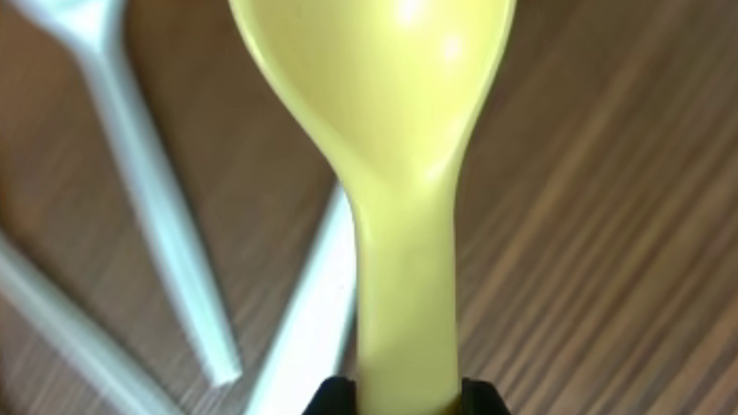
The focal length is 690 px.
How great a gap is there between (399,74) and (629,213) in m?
0.111

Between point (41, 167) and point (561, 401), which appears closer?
point (561, 401)

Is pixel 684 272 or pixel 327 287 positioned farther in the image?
pixel 327 287

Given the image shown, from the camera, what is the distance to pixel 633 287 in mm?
167

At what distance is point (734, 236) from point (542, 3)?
73 millimetres

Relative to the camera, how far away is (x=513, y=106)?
0.169 m

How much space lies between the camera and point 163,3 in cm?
19.3

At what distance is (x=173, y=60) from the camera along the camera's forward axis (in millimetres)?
195

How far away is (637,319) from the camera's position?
16.7 centimetres

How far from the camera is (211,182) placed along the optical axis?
0.643 feet

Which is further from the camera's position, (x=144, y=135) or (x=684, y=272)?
(x=144, y=135)

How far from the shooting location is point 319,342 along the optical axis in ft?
0.631

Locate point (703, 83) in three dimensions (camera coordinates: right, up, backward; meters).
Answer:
(0.079, 0.029, -0.155)

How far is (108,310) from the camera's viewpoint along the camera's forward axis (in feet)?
0.695

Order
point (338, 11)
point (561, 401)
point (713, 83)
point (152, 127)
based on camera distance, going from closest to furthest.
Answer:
point (338, 11), point (713, 83), point (561, 401), point (152, 127)

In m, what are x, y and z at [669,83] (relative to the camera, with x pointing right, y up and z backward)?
(0.072, 0.030, -0.158)

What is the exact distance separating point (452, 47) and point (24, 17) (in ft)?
0.590

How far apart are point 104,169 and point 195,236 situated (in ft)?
0.115

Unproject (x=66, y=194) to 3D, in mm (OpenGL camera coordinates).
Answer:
(-91, 4, -211)

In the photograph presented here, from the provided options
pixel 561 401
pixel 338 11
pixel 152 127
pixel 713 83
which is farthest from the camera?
pixel 152 127

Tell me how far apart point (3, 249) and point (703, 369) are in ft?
0.672

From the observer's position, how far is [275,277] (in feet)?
0.638
